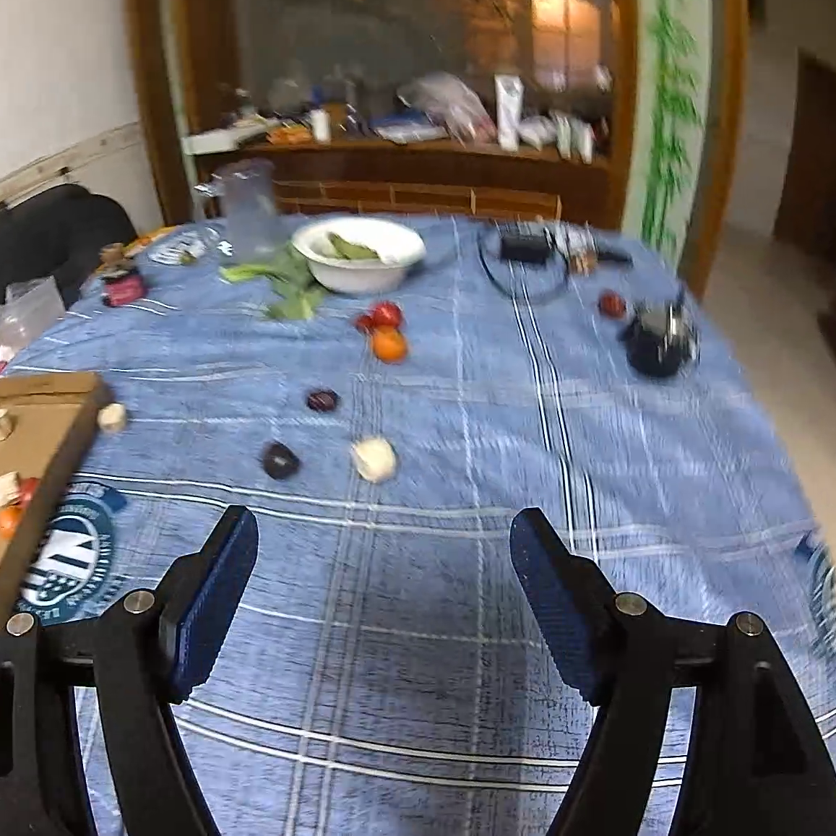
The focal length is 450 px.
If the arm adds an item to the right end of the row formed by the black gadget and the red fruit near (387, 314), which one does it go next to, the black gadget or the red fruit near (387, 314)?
the black gadget
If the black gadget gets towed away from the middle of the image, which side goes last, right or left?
left
